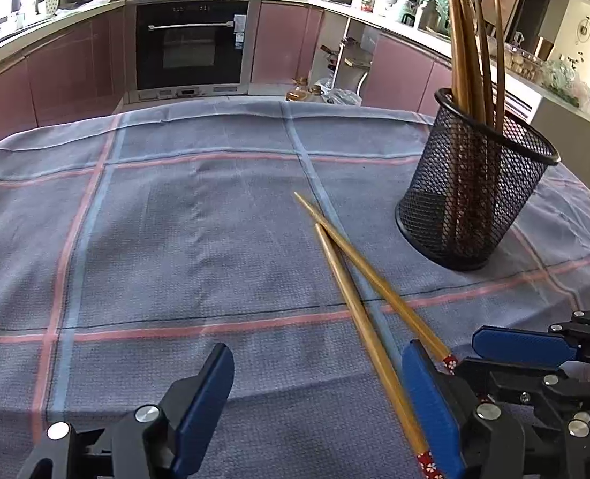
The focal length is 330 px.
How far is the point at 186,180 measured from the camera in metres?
0.226

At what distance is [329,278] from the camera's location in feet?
0.594

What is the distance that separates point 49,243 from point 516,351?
11.07 inches

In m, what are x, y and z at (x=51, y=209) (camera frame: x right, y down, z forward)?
(-0.174, -0.025, 0.187)

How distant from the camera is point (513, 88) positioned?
1.970ft

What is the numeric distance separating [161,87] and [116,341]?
7.825 feet

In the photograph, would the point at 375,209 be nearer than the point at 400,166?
Yes

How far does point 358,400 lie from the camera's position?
13.1cm

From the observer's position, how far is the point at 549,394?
8.7 centimetres

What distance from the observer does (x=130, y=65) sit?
5.944 ft

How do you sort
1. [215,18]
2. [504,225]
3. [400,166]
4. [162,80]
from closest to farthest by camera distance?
[504,225] → [400,166] → [215,18] → [162,80]

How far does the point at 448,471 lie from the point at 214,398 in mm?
71

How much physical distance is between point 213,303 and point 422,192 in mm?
145

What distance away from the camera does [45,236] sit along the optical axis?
0.169 m

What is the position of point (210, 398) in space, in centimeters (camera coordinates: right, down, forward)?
(-2.6, 4.7, 8.8)

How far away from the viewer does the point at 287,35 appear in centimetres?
199.5

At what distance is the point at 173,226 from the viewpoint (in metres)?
0.192

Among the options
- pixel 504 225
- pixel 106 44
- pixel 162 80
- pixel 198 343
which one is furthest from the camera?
pixel 162 80

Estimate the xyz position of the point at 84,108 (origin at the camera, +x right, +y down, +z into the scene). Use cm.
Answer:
(-98.8, -62.3, 122.2)

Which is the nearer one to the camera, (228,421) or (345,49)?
(228,421)

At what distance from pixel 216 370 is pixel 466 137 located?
0.165 metres

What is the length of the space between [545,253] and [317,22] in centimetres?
214.1

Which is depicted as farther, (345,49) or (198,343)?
(345,49)
